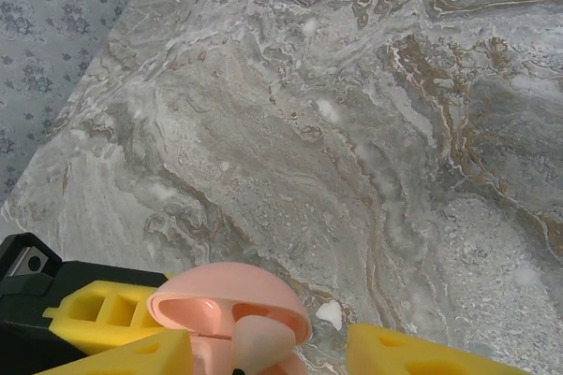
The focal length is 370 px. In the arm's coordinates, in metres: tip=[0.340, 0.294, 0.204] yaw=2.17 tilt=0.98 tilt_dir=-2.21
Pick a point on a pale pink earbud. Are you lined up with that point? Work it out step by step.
Pale pink earbud: at (247, 353)
Spot straight below the gripper: (277, 344)
Gap right in the picture ≈ -0.006 m
Gap up in the picture ≈ -0.002 m
Picture right, in the arm's axes = (cos(yaw), sin(yaw)) = (cos(2.17), sin(2.17)) = (-0.564, 0.826)
Picture up, in the arm's axes = (-sin(yaw), cos(yaw)) = (-0.826, -0.564)
Move = gap right × picture right + gap up × picture up = -0.006 × (-0.564, 0.826) + (-0.002) × (-0.826, -0.564) = (0.005, -0.004) m
Goal = tip + move = (0.340, 0.294) + (0.005, -0.004) = (0.345, 0.290) m
Length of the move = √(0.005² + (-0.004)²) = 0.006 m
Lined up (within 0.02 m)? 0.006 < 0.02, so yes
